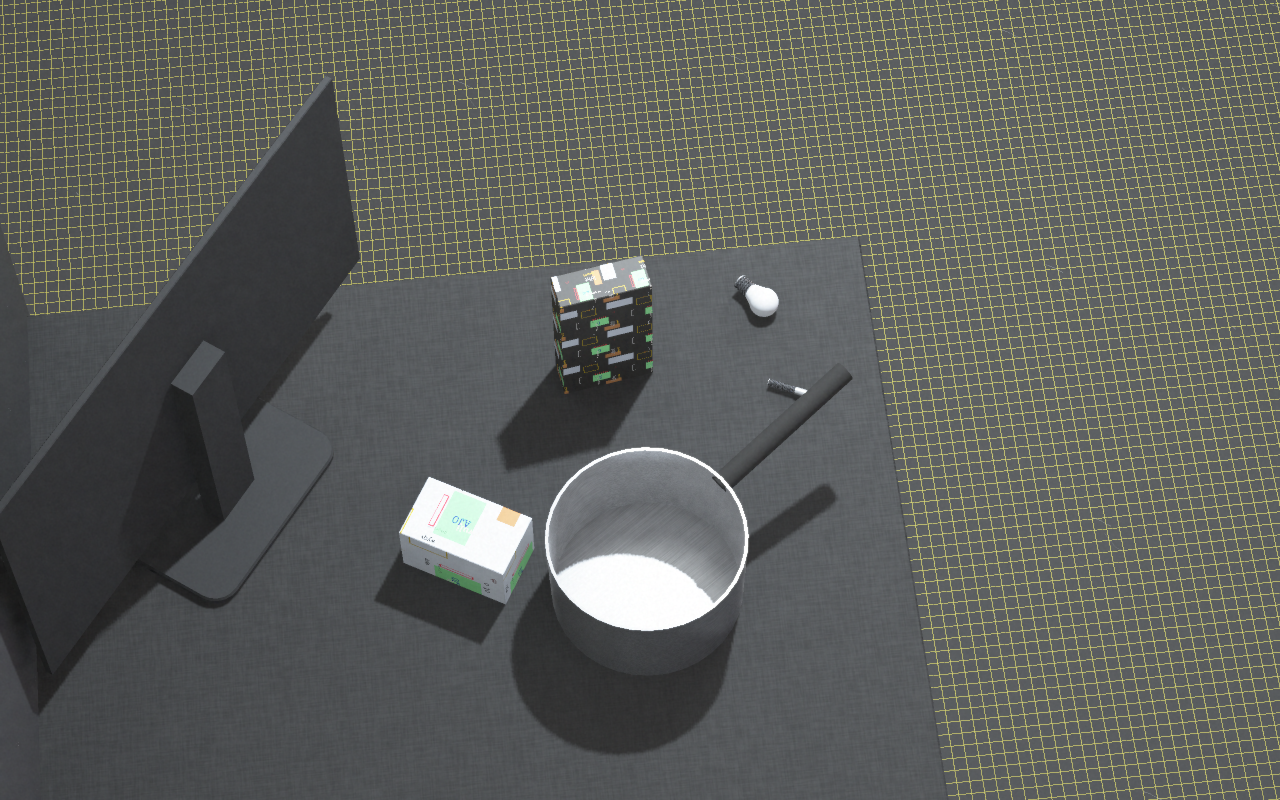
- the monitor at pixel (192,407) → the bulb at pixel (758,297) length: 64 centimetres
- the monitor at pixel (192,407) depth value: 337 centimetres
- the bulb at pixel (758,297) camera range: 368 centimetres
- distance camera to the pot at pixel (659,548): 357 centimetres
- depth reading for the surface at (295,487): 360 centimetres
